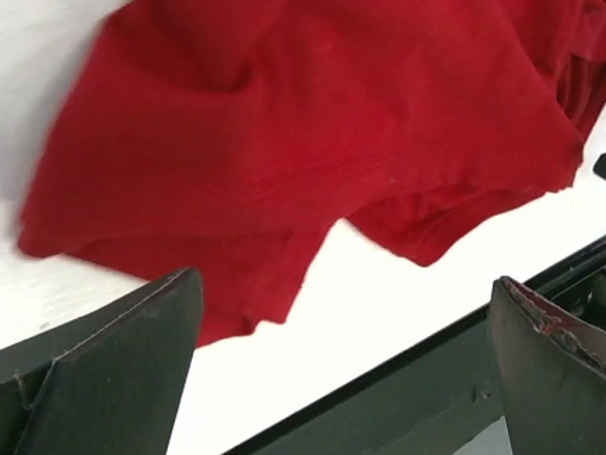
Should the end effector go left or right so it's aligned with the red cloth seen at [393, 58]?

Right.

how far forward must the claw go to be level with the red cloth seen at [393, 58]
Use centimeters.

Roughly 12.3 cm.

